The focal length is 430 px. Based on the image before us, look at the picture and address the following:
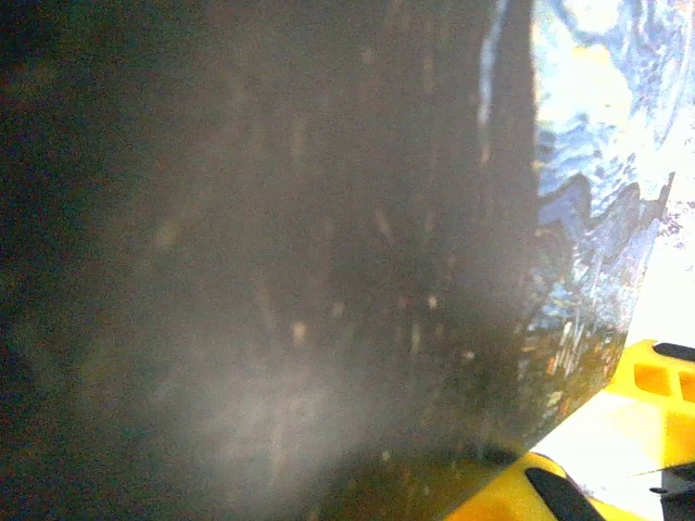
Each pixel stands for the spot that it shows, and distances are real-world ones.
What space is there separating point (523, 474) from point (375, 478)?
0.093ft

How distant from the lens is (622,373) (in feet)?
0.417

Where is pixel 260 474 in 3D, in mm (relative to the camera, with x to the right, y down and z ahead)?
(-8, 19, 37)

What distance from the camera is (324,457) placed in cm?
4.1

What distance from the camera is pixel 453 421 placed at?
5.3cm

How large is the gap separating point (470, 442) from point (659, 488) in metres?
0.155

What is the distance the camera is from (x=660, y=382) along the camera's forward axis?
0.128 m

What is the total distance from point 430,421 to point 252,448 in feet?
0.072

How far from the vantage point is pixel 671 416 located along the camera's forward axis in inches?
4.80

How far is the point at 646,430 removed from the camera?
131 millimetres

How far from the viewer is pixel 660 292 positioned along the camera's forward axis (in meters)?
0.562

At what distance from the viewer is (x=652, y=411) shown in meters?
0.123

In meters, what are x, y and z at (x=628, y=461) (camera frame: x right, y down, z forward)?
(0.098, 0.071, 0.149)

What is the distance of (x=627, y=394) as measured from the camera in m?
0.121

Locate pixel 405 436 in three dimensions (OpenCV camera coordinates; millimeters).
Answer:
(6, 19, 47)

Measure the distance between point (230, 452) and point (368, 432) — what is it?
0.047 feet
